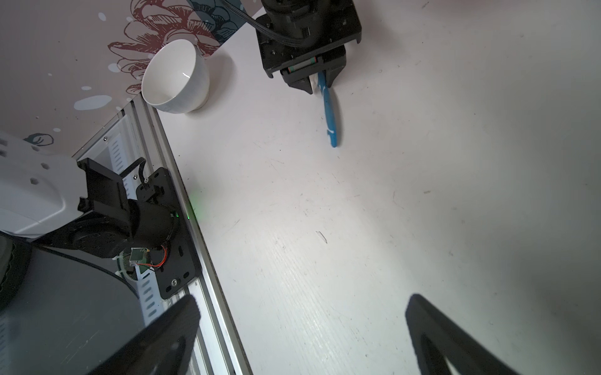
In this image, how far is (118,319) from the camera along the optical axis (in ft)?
1.106

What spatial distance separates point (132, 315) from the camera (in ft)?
1.083

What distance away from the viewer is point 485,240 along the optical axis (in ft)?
0.701

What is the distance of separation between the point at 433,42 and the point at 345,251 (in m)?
0.282

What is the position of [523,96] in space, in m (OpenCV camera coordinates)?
(0.246, -0.092, 0.233)

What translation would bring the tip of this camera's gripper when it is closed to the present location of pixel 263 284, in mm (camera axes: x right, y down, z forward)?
(-50, 71, 182)

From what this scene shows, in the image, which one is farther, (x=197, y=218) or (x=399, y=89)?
(x=197, y=218)

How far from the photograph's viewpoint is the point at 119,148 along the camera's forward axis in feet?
1.456

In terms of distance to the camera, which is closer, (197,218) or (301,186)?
(301,186)

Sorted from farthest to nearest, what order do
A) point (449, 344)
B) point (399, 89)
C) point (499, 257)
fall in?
point (399, 89), point (499, 257), point (449, 344)

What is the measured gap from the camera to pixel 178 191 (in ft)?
1.195

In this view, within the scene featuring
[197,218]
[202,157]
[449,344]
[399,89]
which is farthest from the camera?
[202,157]

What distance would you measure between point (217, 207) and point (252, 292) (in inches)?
5.16

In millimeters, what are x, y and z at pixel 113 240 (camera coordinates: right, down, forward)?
(-219, 60, 244)

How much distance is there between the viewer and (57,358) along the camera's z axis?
0.357m

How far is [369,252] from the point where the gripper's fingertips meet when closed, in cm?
17.1

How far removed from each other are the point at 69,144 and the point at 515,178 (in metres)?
0.795

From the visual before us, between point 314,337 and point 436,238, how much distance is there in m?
0.171

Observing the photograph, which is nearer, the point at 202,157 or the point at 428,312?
the point at 428,312

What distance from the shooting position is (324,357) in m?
0.235

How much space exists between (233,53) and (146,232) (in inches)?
12.93

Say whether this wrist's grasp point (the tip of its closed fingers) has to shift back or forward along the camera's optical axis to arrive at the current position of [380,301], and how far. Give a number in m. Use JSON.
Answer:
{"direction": "forward", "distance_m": 0.135}

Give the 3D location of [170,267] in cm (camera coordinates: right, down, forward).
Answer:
(-19.8, 11.6, 31.7)

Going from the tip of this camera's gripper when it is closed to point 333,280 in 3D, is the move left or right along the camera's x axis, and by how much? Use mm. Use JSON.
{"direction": "right", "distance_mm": 38}

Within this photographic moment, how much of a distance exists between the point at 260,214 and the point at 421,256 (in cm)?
20.6

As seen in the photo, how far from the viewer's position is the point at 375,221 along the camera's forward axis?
0.251m

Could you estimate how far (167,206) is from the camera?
346 millimetres
